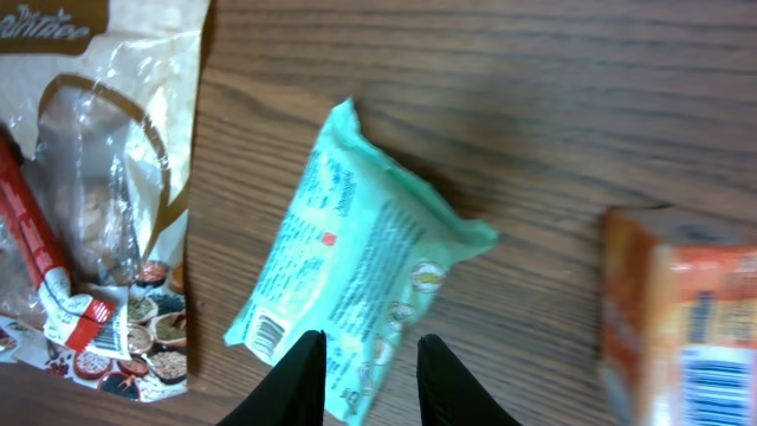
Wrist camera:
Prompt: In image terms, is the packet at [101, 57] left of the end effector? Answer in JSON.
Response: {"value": true}

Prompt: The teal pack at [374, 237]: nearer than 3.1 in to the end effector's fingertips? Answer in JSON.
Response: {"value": true}

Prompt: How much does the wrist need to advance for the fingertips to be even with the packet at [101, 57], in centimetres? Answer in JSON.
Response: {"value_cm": 10.9}

